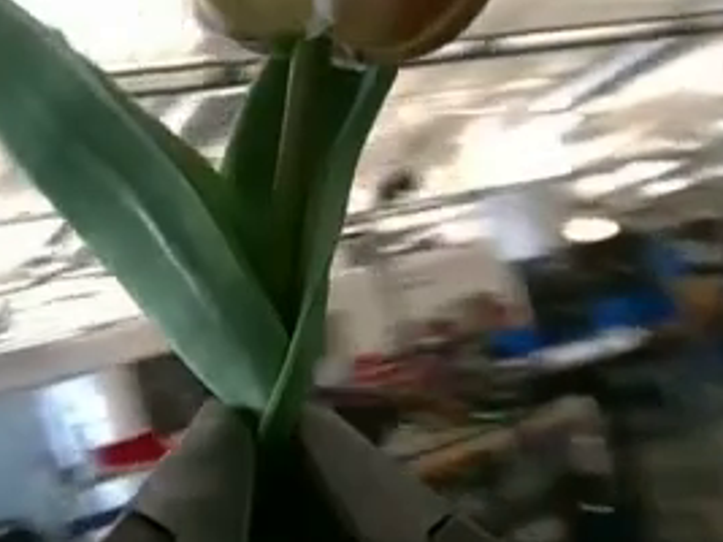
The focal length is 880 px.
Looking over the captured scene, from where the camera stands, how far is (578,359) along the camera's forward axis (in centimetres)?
476.9

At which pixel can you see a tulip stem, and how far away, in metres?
(269, 367), 0.098 metres

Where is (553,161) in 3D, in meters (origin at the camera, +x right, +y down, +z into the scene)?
(1.050, -0.617, 5.300)

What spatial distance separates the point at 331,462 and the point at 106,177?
0.129 feet

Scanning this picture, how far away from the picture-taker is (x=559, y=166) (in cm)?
529.9

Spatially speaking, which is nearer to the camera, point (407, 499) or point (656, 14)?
point (407, 499)

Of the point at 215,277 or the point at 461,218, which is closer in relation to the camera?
the point at 215,277

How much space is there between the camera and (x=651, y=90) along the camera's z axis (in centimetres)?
549.9

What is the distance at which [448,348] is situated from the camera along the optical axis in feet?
15.426

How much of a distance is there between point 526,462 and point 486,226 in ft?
4.993

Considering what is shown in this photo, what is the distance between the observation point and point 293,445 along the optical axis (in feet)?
0.296

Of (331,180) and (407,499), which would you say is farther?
(331,180)

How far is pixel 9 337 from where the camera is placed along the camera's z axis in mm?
4191

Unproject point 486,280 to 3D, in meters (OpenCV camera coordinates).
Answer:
(0.635, 0.055, 4.921)

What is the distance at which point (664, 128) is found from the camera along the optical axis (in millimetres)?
5499

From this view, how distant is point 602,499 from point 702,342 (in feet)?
5.914

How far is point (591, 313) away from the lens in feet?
16.471

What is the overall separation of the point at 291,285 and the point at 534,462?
13.221 feet
